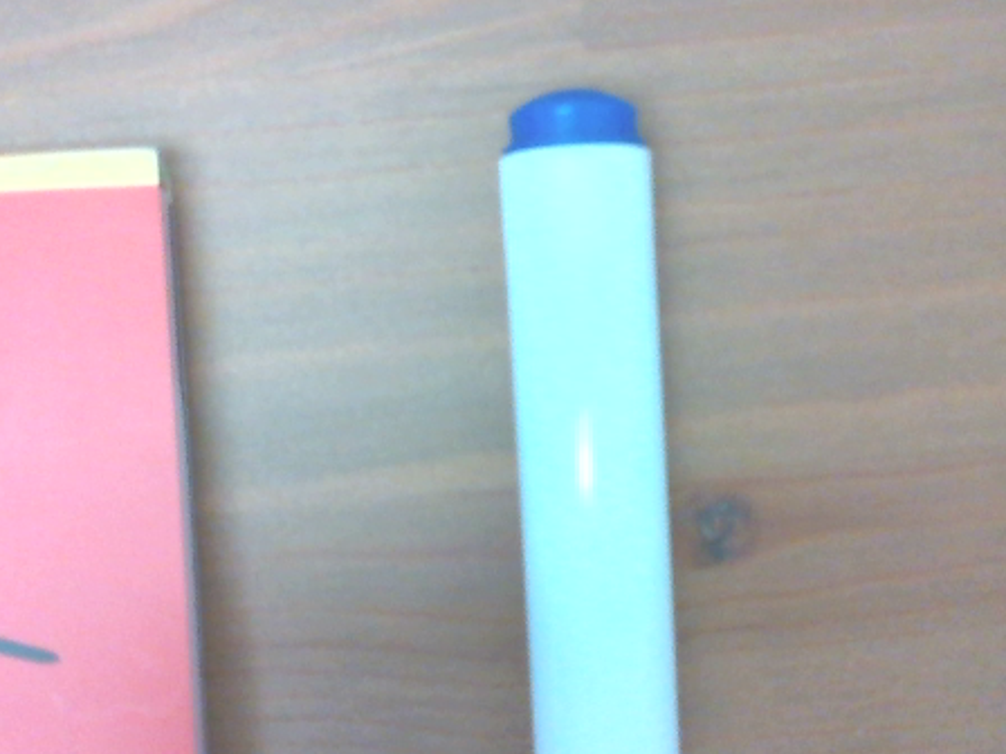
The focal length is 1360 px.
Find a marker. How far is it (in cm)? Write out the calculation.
Location: (580, 241)
Endpoints: (521, 521), (667, 513)
Apparent size = √((667 - 521)² + (521 - 513)²) = 146 px
Real size ≈ 1.4 cm
Depth = focal length × real size / apparent size = 1360 × 1.4 / 146 = 13.0 cm
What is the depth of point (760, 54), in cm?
14.4
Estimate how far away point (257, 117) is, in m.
0.142
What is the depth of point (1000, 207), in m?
0.145
